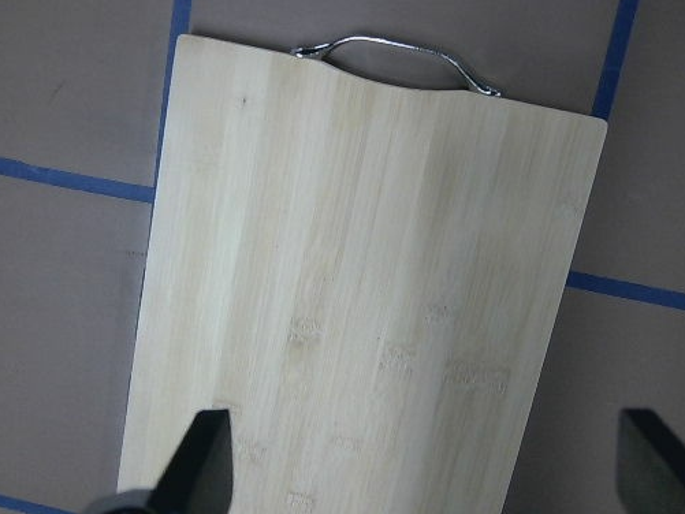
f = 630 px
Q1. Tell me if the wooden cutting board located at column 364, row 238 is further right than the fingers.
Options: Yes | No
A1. No

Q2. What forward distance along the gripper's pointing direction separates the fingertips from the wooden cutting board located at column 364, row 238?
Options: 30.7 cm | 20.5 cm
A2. 20.5 cm

